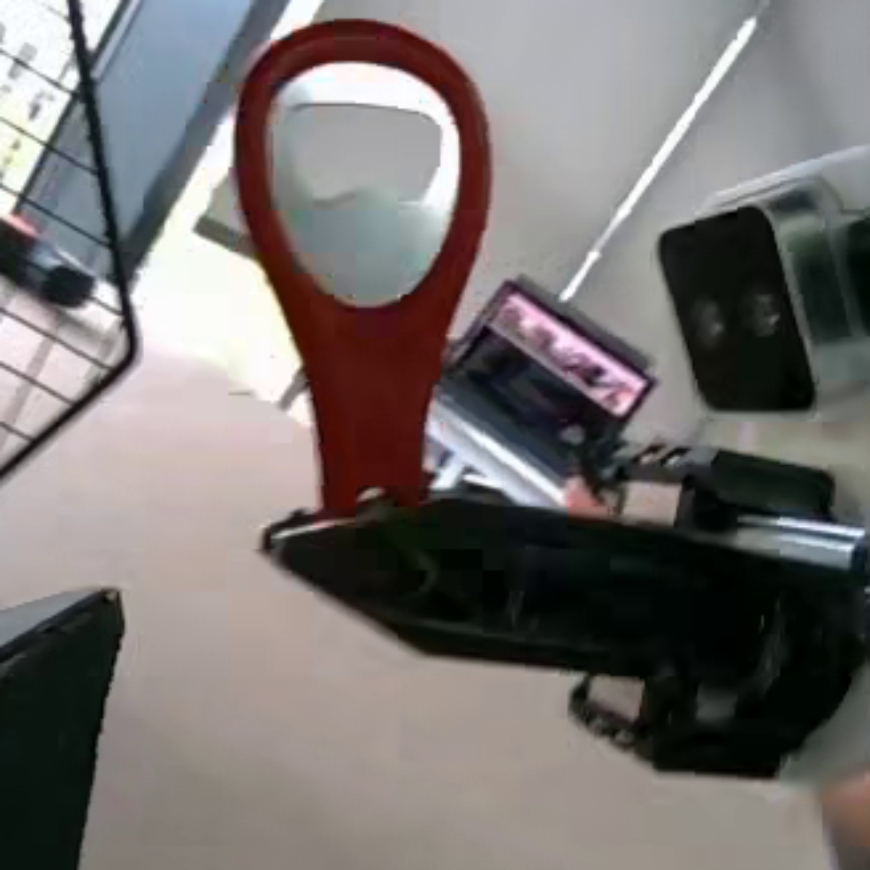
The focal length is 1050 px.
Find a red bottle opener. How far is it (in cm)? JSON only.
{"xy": [372, 356], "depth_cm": 16.8}
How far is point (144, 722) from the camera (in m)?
0.26
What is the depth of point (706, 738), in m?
0.19
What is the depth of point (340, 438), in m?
0.17
